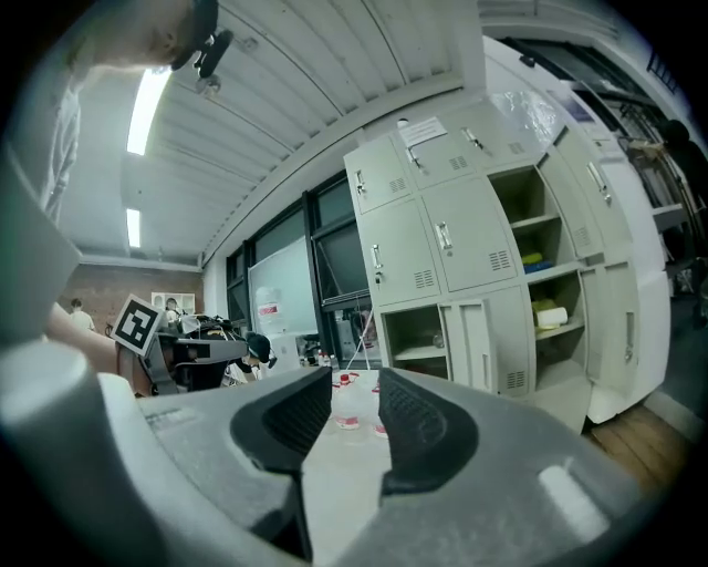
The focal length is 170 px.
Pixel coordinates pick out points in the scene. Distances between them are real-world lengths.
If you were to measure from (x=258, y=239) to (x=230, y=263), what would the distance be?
1.215 meters

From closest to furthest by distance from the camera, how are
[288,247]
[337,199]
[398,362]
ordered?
1. [398,362]
2. [337,199]
3. [288,247]

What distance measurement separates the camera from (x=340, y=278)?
1.785 m

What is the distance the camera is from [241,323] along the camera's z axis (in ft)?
9.369

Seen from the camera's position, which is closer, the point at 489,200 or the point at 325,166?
the point at 489,200

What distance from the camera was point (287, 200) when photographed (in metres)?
2.169

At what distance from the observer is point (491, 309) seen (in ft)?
1.626

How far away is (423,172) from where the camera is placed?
63.6 centimetres

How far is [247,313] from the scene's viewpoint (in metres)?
2.640

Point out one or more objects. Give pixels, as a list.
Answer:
- long strip light [144,111]

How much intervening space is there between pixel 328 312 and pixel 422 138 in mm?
1719

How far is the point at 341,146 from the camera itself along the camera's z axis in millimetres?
1481

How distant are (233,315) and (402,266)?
146.18 inches

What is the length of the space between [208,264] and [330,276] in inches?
146.90

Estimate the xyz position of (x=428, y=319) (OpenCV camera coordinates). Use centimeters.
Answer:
(45.5, 21.2, 97.0)

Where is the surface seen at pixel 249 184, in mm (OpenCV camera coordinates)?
(-1538, -1473, 1980)

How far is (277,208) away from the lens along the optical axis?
2.285 meters

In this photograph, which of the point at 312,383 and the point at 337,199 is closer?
the point at 312,383
